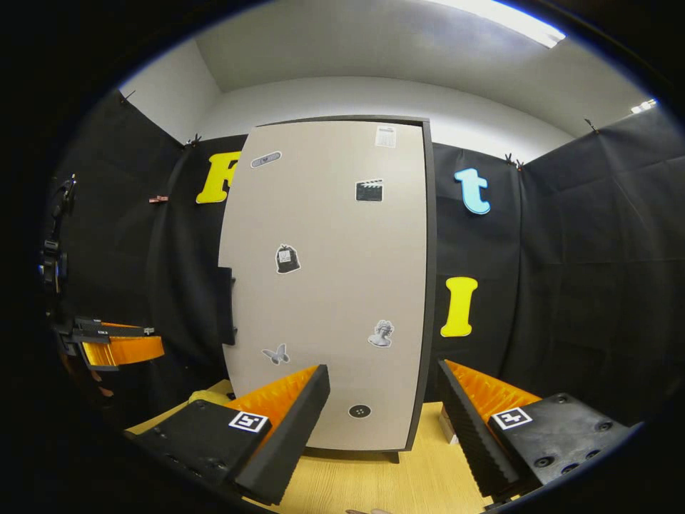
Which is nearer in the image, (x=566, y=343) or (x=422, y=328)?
(x=422, y=328)

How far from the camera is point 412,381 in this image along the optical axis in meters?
0.290

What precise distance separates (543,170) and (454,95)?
30.45 inches

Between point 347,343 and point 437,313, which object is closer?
point 347,343

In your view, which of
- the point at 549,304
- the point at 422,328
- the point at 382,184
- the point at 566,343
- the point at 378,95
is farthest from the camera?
the point at 378,95

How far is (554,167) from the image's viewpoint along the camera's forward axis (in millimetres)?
630

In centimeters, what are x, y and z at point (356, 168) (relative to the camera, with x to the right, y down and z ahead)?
(1.9, -16.3, 35.1)

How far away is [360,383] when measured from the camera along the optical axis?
30.1cm

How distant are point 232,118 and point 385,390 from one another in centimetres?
153.5

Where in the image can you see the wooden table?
(362, 486)

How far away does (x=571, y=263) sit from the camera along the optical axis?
0.553m

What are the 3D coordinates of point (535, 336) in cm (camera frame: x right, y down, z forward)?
(79.7, 38.6, 65.7)

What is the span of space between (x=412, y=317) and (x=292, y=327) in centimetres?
17.7

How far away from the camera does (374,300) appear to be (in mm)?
316

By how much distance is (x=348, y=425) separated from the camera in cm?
29.3

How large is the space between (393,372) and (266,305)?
8.78 inches

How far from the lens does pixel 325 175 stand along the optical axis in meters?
0.357

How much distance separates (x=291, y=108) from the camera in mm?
998
